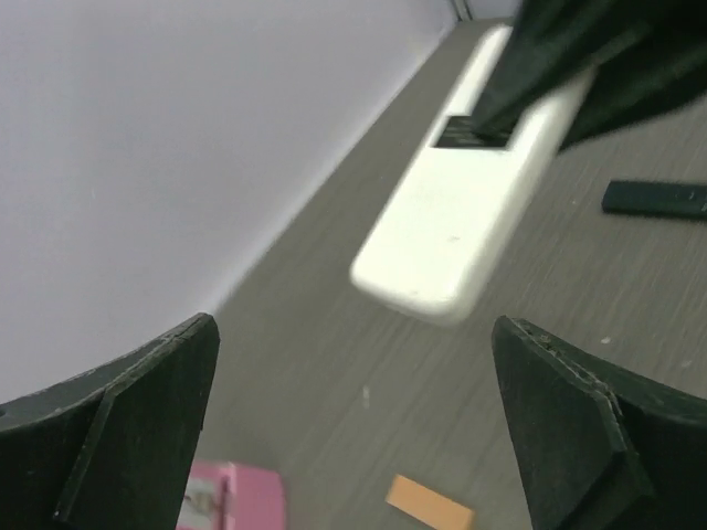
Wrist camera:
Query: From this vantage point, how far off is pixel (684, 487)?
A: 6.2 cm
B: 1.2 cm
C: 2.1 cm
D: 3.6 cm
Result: A
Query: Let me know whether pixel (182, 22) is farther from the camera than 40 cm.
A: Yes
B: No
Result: A
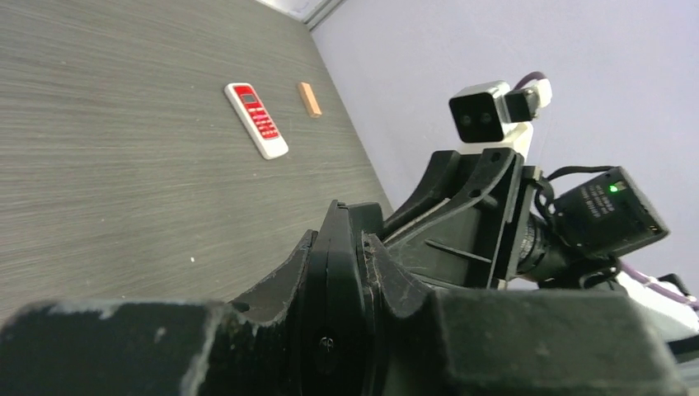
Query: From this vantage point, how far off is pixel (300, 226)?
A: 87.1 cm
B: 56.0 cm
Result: B
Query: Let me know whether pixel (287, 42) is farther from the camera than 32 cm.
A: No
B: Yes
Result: B
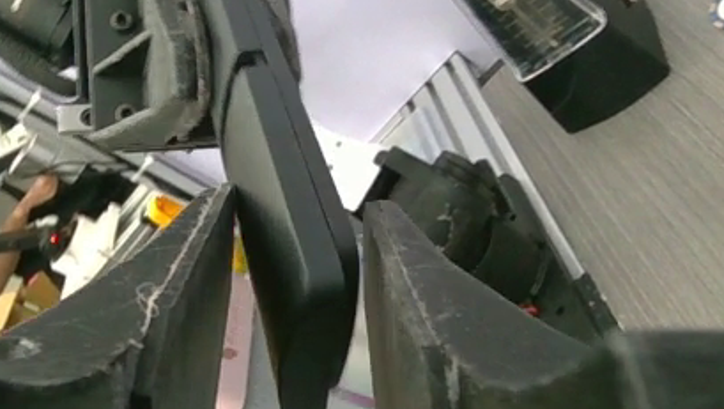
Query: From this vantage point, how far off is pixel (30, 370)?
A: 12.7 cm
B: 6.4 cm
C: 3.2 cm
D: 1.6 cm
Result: B
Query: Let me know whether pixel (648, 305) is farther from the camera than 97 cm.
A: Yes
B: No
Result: B
